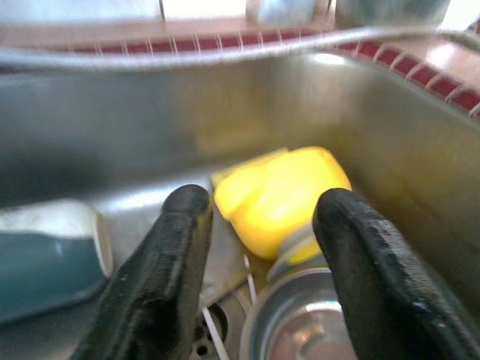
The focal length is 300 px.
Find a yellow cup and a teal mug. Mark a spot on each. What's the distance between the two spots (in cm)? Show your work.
Yellow cup: at (277, 191), depth ≈ 21.5 cm
Teal mug: at (45, 256), depth ≈ 20.1 cm
Offset across the image ≈ 16.3 cm
Depth offset = 21.5 - 20.1 = 1.4 cm
Total distance = √(offset across the image² + depth offset²) = √(16.3² + 1.4²) = 16.4 cm
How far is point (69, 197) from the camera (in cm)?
28.4
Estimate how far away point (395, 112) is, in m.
0.247
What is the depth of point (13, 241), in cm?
19.6
